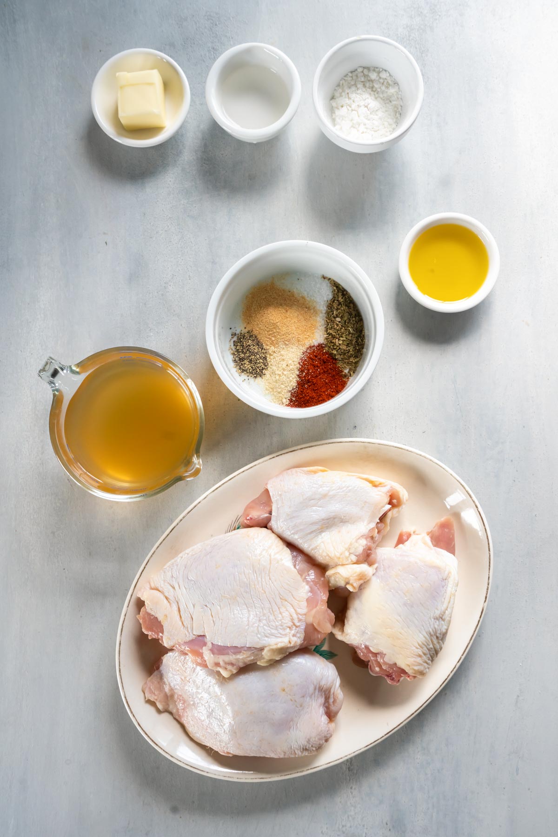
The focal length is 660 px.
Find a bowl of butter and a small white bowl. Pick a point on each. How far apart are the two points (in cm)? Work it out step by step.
Bowl of butter: at (140, 97), depth ~ 46.6 cm
Small white bowl: at (278, 266), depth ~ 46.6 cm
Difference in the image plane ~ 15.3 cm
Depth difference = 46.6 - 46.6 = 0.0 cm
Total distance = sqrt(difference in the image plane**2 + depth difference**2) = sqrt(15.3**2 + 0.0**2) = 15.3 cm
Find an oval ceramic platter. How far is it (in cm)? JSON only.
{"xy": [357, 685], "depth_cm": 45.9}
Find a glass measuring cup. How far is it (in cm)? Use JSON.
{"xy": [112, 421], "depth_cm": 43.6}
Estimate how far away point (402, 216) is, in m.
0.493
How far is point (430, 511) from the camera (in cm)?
46.5
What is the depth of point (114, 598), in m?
0.490
